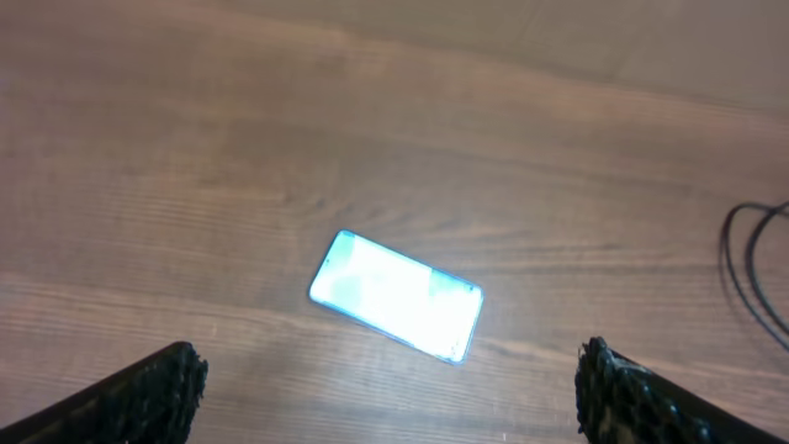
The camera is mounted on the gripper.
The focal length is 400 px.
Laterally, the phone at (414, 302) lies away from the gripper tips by 1.8 centimetres to the right.
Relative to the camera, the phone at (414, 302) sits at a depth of 37.8 centimetres.
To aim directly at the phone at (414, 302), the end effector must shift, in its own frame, down.
